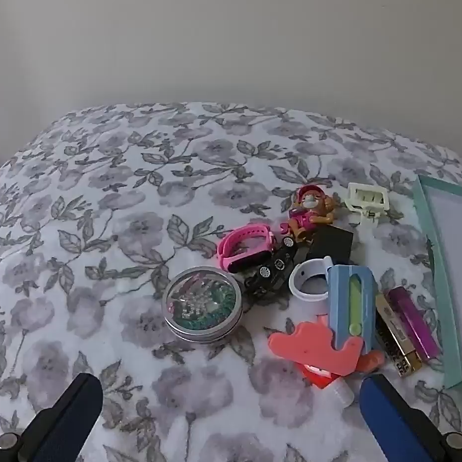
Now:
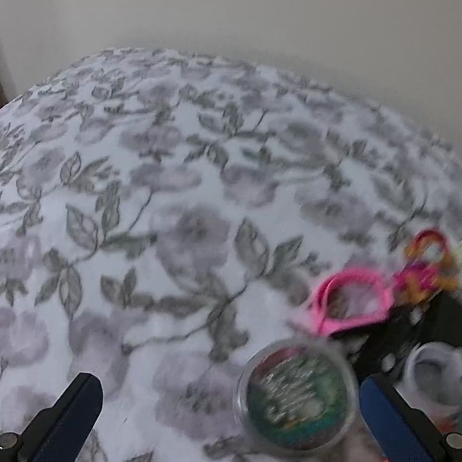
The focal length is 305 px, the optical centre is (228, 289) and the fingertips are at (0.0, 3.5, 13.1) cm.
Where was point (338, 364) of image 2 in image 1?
[228, 280]
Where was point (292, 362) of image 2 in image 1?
[198, 283]
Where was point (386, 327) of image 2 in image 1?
[271, 256]
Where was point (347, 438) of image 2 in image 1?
[253, 335]
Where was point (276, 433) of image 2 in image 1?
[189, 324]
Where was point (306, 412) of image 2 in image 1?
[207, 309]
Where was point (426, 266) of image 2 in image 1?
[307, 211]
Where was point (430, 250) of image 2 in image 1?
[308, 199]
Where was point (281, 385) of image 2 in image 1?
[191, 297]
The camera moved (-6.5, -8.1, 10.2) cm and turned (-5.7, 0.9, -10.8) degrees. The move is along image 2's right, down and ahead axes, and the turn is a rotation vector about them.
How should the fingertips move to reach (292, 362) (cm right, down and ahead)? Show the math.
Same point in image 1: (198, 283)
Lens distortion: small
Without the rotation = (198, 283) rotated by (5.7, -0.9, 10.8) degrees = (197, 247)
Parallax in y = 247 - 362 = -115 px
Pixels from centre = 247 - 289 = -42 px
Depth = (focal length * move down - pixels from centre * move ahead) / parallax = (305 * (-8.1) - (-42) * 10.2) / (-115) = (-2470.5 - (-428.4)) / (-115) = -2042.1 / (-115) = 17.8 cm
Right of the camera ~ 3.8 cm
Down from the camera ~ 4.4 cm
From the fingertips = (right, down, depth) - fingertips = (3.8, 4.4, 17.8) - (0.0, 3.5, 13.1) = (3.8, 0.9, 4.7) cm
Would closing now pinch that exact spot? no
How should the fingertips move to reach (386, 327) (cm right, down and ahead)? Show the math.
Same point in image 1: (271, 256)
Lens distortion: too large to triangulate
Depth by eye ~ 19.0 cm
Right of the camera ~ 10.9 cm
Down from the camera ~ 2.6 cm
From the fingertips = (right, down, depth) - fingertips = (10.9, 2.6, 19.0) - (0.0, 3.5, 13.1) = (10.9, -0.9, 5.9) cm
Would closing now pinch that exact spot? no
